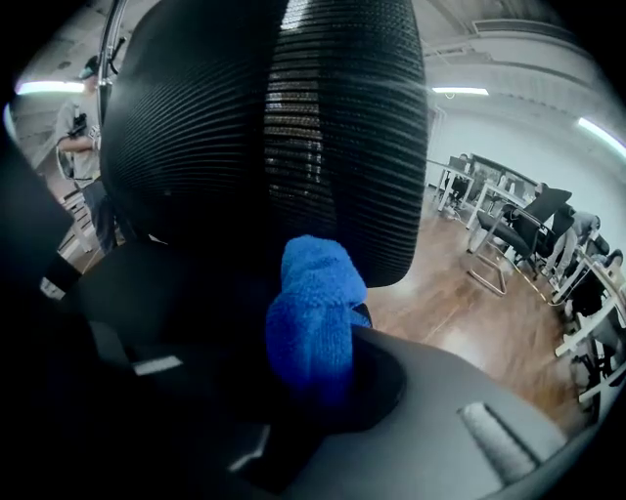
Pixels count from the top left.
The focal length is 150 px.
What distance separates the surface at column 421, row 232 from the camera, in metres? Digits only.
1.33
